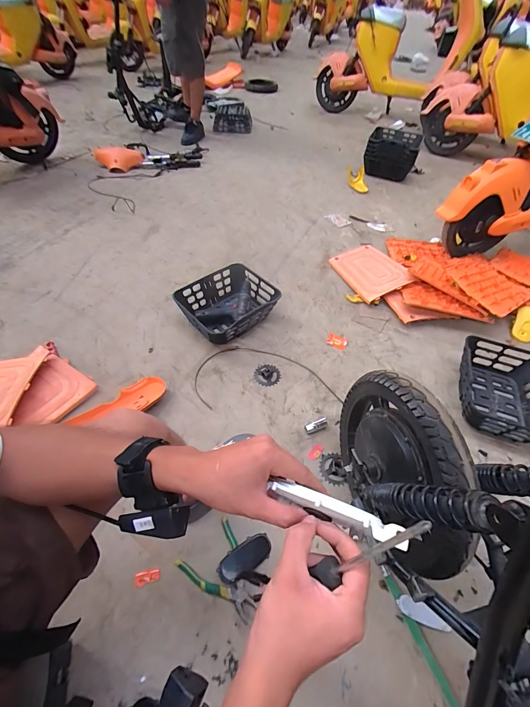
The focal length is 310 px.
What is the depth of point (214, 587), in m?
0.671
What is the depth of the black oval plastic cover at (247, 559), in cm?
69.4
